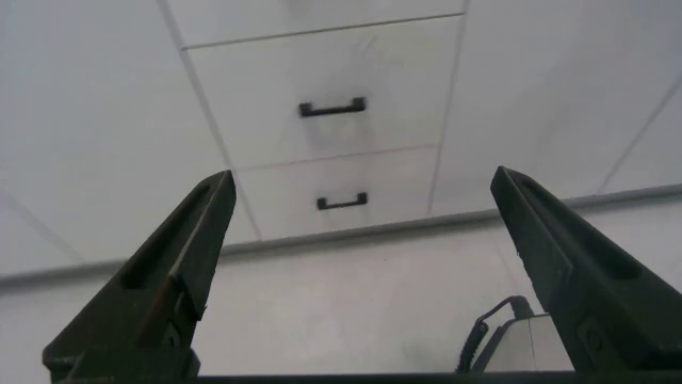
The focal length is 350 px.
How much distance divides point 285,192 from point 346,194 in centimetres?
11.7

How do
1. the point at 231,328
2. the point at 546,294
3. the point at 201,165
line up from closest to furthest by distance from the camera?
1. the point at 546,294
2. the point at 201,165
3. the point at 231,328

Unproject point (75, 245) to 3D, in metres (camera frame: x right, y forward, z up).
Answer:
(-0.524, 0.698, -0.097)

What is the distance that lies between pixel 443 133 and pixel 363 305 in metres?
0.389

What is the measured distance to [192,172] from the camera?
0.592 m

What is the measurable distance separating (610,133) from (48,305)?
4.008 feet

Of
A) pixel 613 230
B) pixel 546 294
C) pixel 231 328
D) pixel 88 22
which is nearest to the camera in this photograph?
pixel 546 294

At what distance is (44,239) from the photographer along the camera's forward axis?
2.214ft

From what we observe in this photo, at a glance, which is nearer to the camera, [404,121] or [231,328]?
[404,121]

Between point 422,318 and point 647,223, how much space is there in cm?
64.1

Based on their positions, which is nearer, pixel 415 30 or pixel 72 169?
pixel 415 30

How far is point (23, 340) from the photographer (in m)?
0.738

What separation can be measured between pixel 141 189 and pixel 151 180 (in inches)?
1.22

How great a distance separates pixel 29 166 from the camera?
546 mm

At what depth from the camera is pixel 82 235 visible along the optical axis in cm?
67.6

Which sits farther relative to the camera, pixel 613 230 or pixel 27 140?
pixel 613 230

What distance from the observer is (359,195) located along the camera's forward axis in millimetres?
676

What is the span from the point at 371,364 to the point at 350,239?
11.19 inches

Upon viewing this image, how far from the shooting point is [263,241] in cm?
75.2

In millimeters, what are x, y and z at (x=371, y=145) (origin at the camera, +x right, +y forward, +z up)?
(55, 596, 86)

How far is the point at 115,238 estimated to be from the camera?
0.695 m

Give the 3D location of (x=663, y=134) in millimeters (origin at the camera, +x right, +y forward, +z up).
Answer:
(633, 683, 121)

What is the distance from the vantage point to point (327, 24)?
0.440 metres
